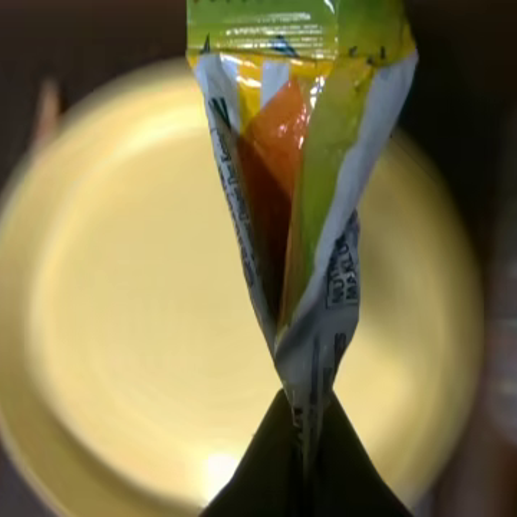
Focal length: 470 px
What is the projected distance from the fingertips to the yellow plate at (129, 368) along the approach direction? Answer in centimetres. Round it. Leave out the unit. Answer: 9
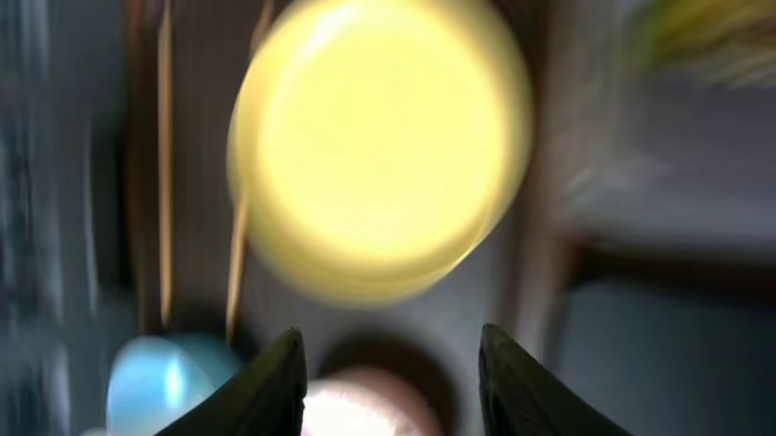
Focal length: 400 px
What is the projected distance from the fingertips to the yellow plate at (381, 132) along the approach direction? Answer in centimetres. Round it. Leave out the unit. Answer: 18
